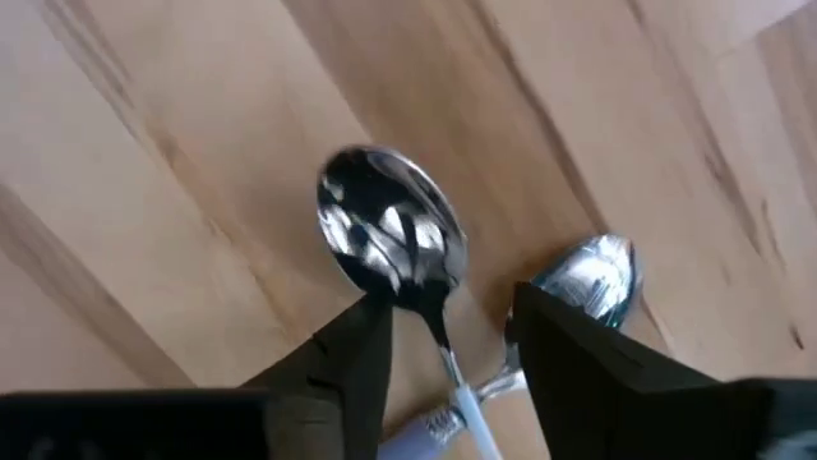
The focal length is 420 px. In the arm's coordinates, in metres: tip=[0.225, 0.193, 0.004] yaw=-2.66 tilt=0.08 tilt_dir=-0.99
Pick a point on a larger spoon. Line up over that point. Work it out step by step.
Larger spoon: at (388, 249)
Spot straight below the gripper: (456, 300)
Offset right in the image ≈ -0.017 m
Offset up in the image ≈ 0.015 m
Image right, in the arm's axes = (cos(yaw), sin(yaw)) = (cos(-2.66), sin(-2.66)) = (-0.886, -0.463)
Image up, in the arm's axes = (-sin(yaw), cos(yaw)) = (0.463, -0.886)
Move = offset right * image right + offset up * image up = -0.017 * (-0.886, -0.463) + 0.015 * (0.463, -0.886) = (0.022, -0.005) m
New position = tip + move = (0.225, 0.193) + (0.022, -0.005) = (0.247, 0.188) m
Distance to move = sqrt(0.022^2 + (-0.005)^2) = 0.023 m
Already lined up (within 0.02 m)? 0.023 >= 0.02, so no
